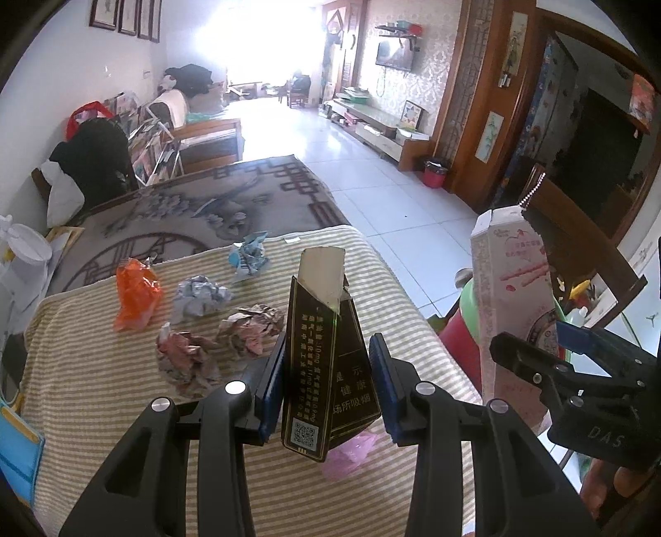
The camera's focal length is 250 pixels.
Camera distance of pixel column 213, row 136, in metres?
1.617 metres.
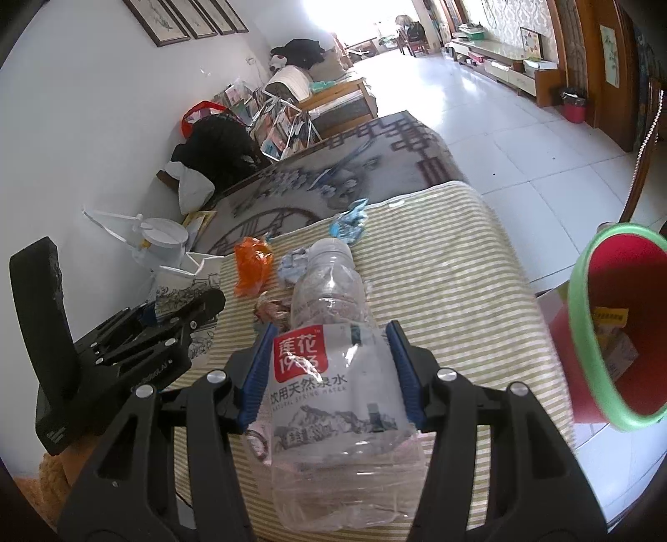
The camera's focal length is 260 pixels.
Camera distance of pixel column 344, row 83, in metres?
1.643 metres.
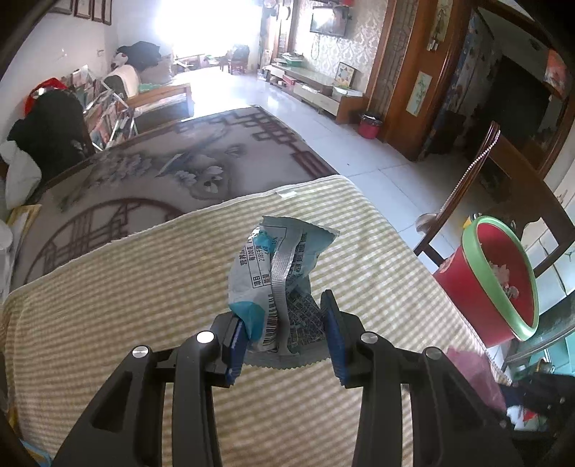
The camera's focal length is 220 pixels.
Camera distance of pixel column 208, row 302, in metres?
0.216 metres.
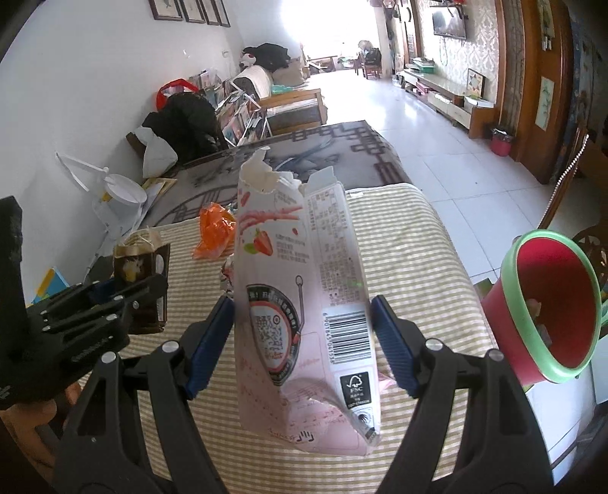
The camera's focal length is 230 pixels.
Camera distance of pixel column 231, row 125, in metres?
1.268 metres.
